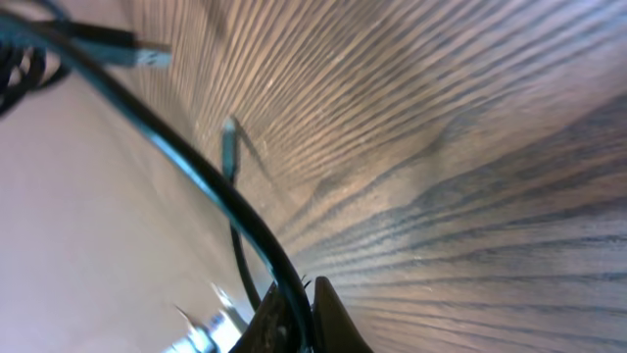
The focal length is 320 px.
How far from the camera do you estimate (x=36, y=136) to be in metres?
0.786

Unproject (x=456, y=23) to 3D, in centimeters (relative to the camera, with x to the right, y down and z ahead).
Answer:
(3.2, -3.3, 6.9)

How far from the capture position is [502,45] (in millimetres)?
64

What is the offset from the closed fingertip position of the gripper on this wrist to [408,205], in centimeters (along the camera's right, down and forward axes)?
(3.4, -2.4, 1.6)

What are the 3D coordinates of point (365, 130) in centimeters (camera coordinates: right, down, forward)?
(1.9, -1.5, 10.7)

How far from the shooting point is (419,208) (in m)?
0.107

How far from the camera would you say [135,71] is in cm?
30.6

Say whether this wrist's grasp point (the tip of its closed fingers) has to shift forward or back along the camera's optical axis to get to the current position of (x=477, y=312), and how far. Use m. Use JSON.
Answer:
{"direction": "forward", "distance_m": 0.018}

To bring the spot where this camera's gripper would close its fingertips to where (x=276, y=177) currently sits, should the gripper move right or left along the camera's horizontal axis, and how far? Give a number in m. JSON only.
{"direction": "left", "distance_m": 0.019}

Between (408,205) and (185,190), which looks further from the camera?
(185,190)

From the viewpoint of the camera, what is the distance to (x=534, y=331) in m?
0.097

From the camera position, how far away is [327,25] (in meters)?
0.096

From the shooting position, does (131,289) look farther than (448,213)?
Yes

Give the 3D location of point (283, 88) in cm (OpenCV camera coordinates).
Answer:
(-1.1, -3.5, 13.1)

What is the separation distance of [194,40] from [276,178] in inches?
3.42

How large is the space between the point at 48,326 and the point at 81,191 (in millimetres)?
316

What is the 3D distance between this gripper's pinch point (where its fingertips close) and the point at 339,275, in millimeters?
98

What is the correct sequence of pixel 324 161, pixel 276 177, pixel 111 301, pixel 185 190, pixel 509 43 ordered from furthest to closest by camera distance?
1. pixel 111 301
2. pixel 185 190
3. pixel 276 177
4. pixel 324 161
5. pixel 509 43

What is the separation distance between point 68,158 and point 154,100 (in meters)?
0.684

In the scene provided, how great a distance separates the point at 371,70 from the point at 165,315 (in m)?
0.933

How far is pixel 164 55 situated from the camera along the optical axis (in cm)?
21.5

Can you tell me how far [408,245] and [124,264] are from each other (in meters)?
0.886

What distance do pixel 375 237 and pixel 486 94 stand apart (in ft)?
0.264

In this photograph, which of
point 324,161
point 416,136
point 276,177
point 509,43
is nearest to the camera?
point 509,43

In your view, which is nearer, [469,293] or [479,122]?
[479,122]

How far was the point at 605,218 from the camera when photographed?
2.62 inches

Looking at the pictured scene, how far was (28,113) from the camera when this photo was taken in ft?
2.582
